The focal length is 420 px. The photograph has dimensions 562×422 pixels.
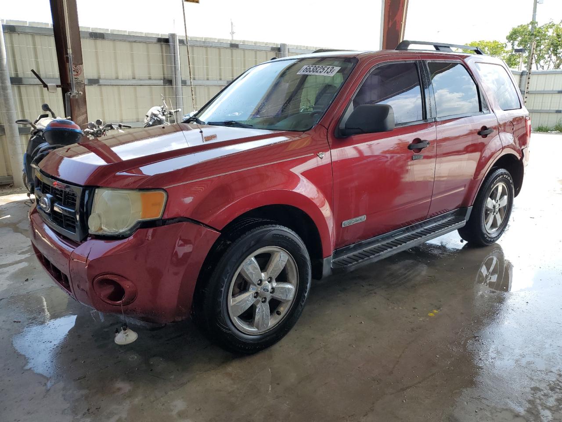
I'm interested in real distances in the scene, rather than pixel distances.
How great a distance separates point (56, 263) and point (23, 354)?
0.72 metres

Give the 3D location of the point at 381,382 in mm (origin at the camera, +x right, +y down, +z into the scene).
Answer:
(538, 915, 2264)

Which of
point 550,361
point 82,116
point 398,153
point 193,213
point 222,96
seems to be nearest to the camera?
point 193,213

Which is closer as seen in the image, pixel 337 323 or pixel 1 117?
pixel 337 323

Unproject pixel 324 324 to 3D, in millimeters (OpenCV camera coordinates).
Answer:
(293, 762, 2850)

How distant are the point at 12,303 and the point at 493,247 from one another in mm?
4282

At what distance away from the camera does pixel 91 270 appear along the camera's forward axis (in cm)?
201

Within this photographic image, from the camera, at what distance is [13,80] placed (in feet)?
22.2

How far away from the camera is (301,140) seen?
2555mm

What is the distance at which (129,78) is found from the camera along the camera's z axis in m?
7.95

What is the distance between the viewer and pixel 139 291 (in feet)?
6.74

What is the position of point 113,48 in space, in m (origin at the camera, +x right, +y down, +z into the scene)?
(-3.02, -2.92, 7.62)

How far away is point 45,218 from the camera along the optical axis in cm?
250

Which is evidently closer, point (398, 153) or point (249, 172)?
point (249, 172)

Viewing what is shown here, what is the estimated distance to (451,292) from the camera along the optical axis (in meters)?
3.30

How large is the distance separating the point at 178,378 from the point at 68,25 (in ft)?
17.7

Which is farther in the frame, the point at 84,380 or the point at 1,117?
the point at 1,117

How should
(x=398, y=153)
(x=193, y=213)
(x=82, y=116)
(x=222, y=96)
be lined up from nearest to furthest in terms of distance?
(x=193, y=213)
(x=398, y=153)
(x=222, y=96)
(x=82, y=116)

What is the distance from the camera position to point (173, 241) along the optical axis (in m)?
2.03

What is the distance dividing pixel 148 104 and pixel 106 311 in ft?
22.7

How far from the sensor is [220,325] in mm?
2264

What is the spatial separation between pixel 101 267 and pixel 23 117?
20.6ft

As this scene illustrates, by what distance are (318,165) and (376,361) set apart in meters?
1.19
